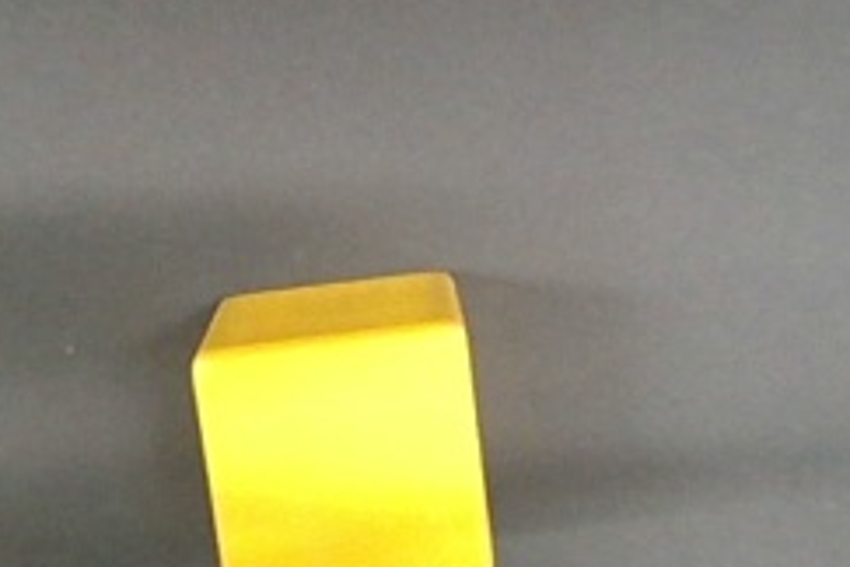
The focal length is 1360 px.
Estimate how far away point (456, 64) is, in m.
0.288
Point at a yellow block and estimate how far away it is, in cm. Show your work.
Position in the image: (330, 390)
Endpoints: (209, 457), (473, 425)
Apparent size = sqrt((473 - 209)**2 + (457 - 425)**2) = 266 px
Actual size ~ 4.8 cm
Depth = focal length * actual size / apparent size = 1360 * 4.8 / 266 = 24.5 cm
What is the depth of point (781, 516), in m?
0.300
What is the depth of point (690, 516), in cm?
30.0
